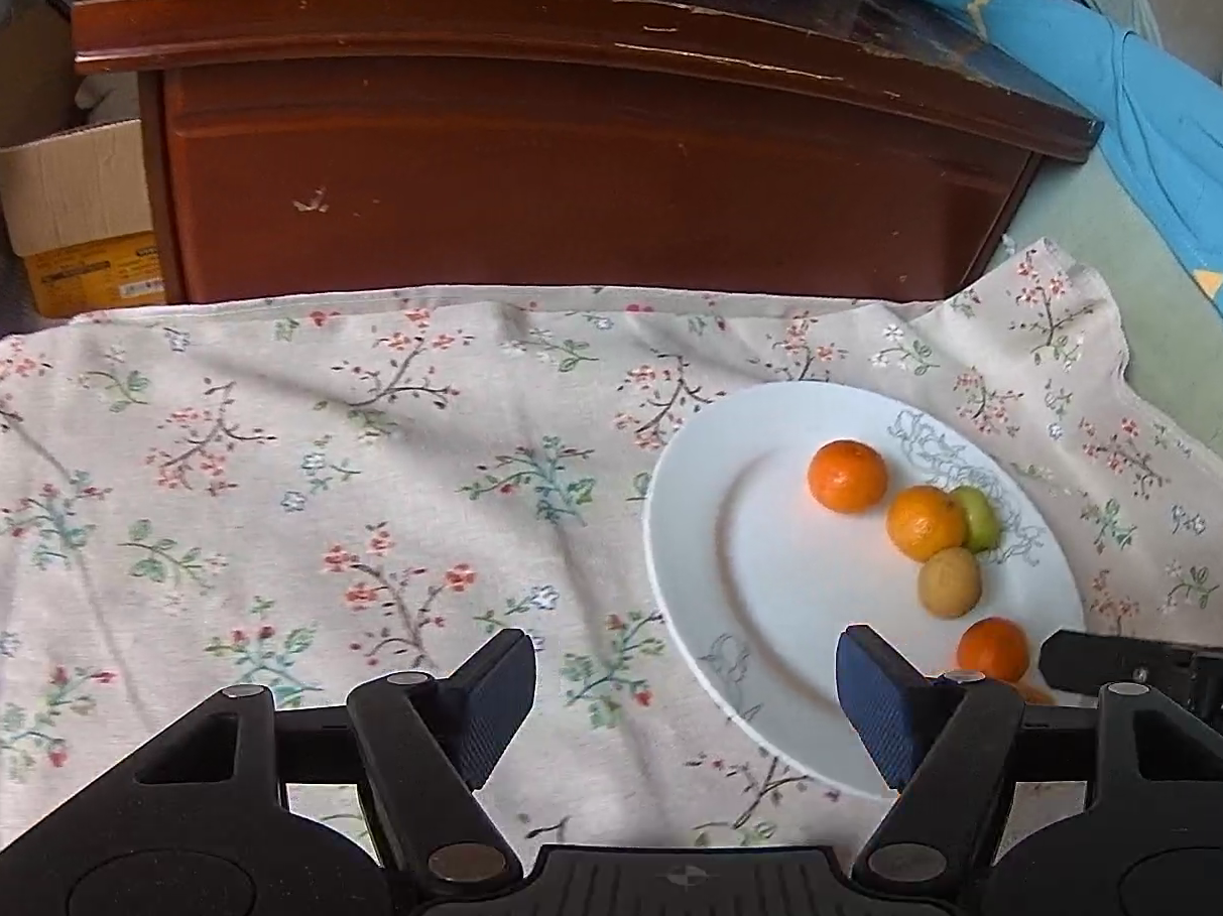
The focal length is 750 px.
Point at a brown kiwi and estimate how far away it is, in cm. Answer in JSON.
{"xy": [950, 582], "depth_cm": 28.5}
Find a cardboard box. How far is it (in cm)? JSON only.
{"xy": [72, 209], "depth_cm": 30.9}
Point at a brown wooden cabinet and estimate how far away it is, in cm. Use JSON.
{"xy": [589, 171], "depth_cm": 30.5}
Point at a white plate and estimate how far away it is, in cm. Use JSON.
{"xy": [748, 532], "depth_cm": 30.0}
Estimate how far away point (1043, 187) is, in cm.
40.5
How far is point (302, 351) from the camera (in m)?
0.30
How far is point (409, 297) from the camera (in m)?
0.32
